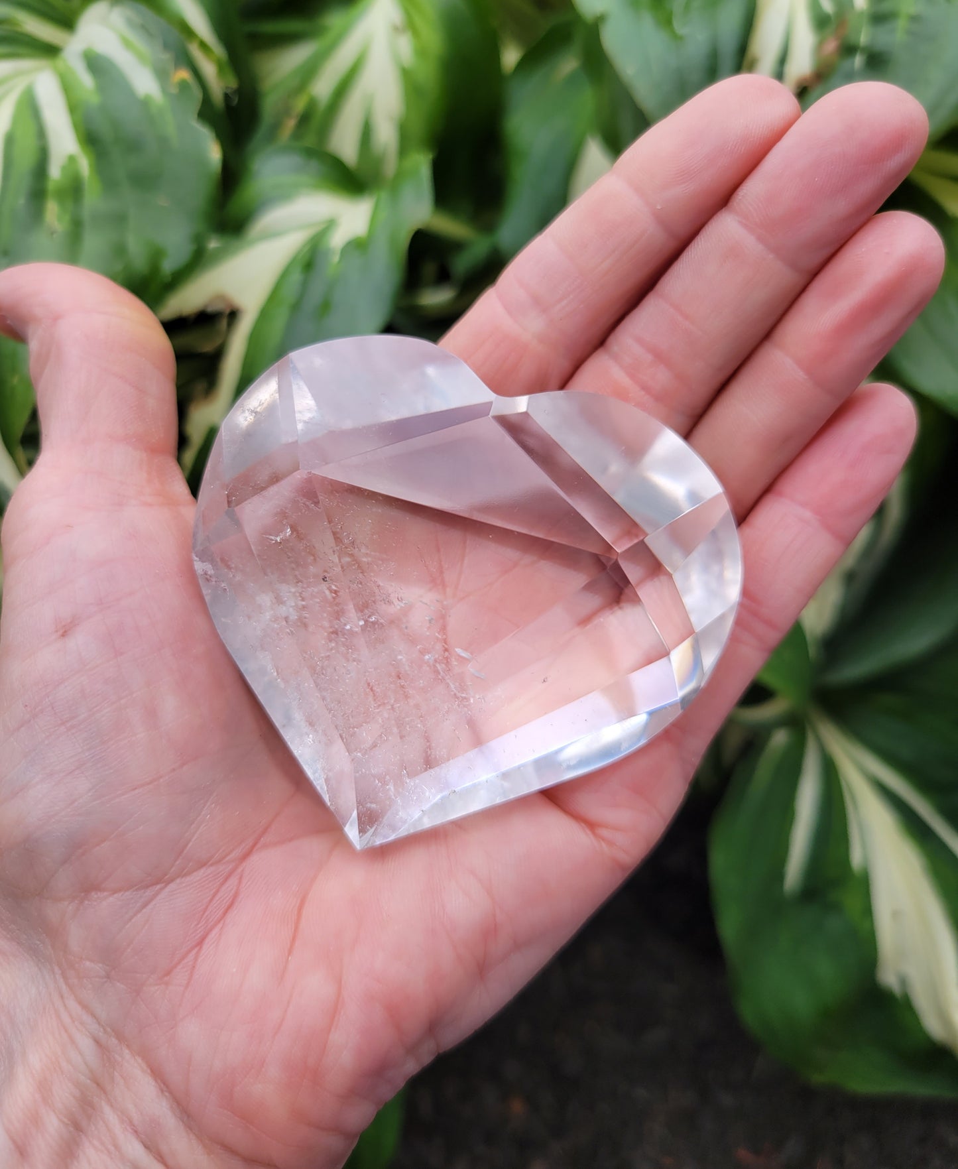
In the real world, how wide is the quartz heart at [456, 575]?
82 mm

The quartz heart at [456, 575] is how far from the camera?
200 mm

